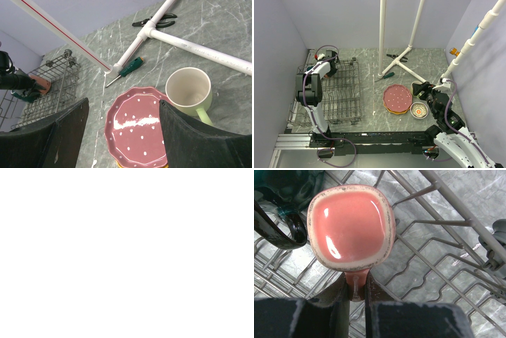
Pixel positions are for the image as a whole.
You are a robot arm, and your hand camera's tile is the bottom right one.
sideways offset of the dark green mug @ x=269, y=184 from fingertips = Left by 5 centimeters
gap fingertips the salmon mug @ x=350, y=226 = 8 centimeters
